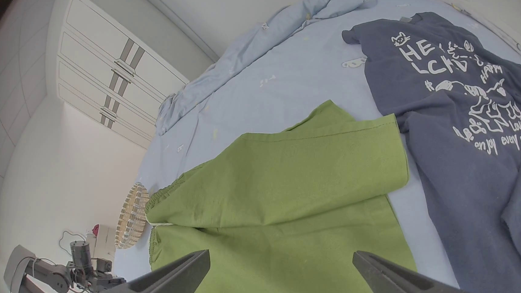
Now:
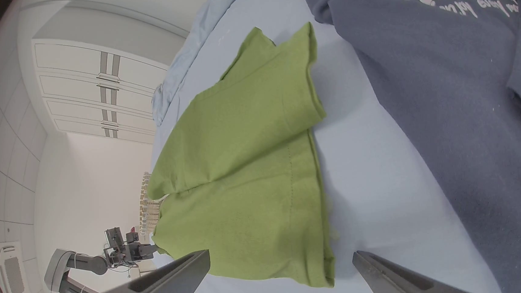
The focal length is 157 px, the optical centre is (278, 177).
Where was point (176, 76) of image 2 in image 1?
[197, 95]
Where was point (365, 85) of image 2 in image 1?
[419, 197]
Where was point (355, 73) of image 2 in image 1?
[413, 184]
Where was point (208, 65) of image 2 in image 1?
[244, 102]
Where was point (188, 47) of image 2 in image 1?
[219, 71]
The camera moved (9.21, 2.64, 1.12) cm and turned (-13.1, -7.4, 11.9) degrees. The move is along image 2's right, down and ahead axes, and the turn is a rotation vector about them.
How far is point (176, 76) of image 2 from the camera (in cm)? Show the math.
Match in image 1: (197, 95)
Lens distortion: too large to triangulate
Depth ~ 60.3 cm
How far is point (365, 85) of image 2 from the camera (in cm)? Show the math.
Match in image 1: (419, 197)
Lens distortion: too large to triangulate
Depth ~ 9.1 cm
